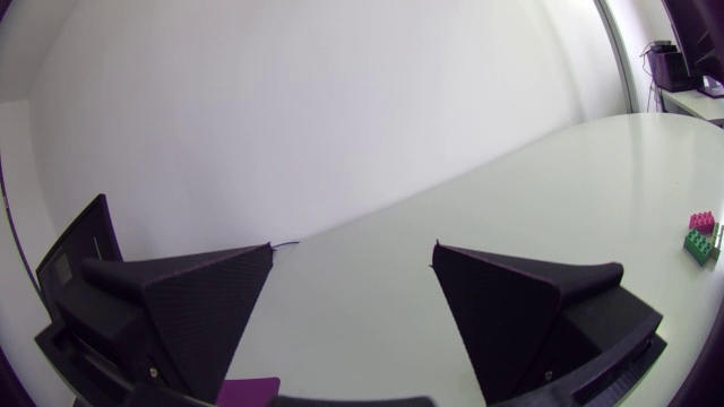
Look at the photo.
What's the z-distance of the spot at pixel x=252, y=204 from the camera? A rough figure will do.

It's 0.83 m away.

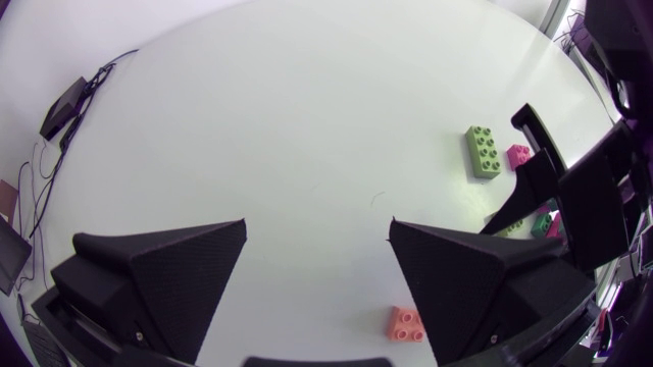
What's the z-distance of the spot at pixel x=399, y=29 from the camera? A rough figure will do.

It's 0.37 m away.

